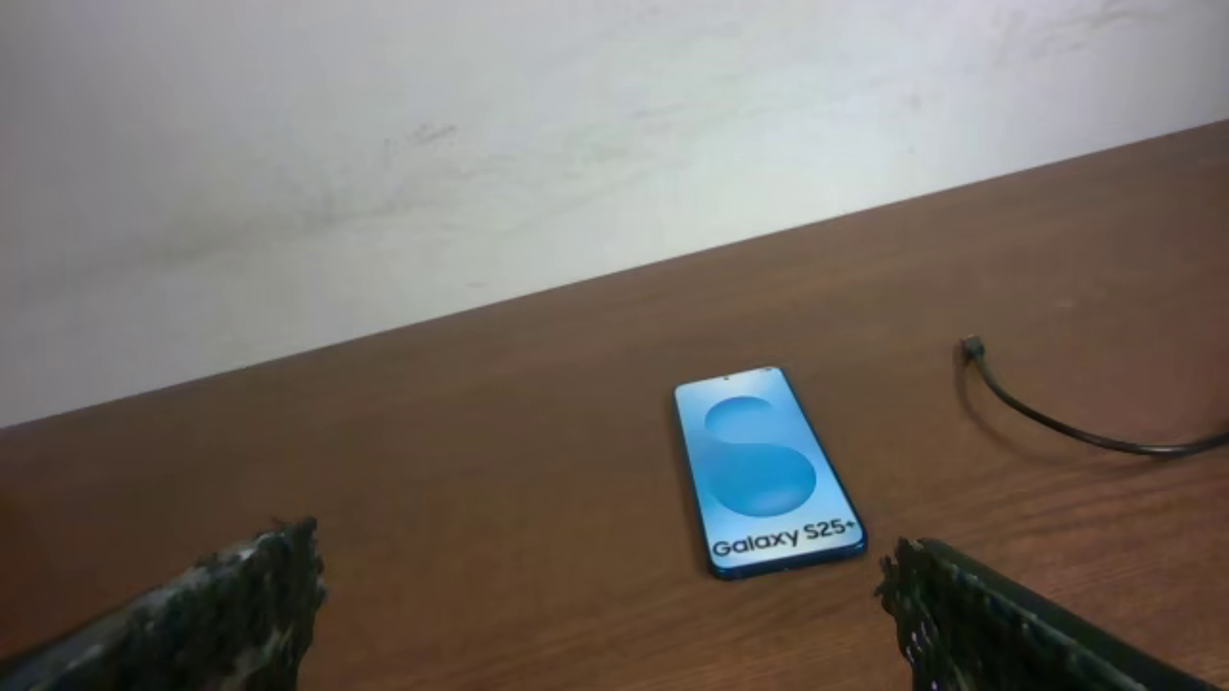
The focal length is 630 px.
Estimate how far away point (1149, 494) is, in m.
0.286
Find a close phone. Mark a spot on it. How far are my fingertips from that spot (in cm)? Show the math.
Where the fingertips would meet: at (609, 567), depth: about 9.5 cm
Close phone: at (778, 517), depth: about 31.3 cm
Ahead = object depth - fingertip depth = 31.3 - 9.5 = 21.8 cm
Right of the fingertips: about 8.3 cm
Down from the fingertips: about 5.2 cm
Straight-line distance = sqrt(ahead^2 + right^2 + down^2) = sqrt(21.8^2 + 8.3^2 + 5.2^2) = 23.9 cm
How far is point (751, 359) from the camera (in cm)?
45.1
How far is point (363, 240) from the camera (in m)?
0.582
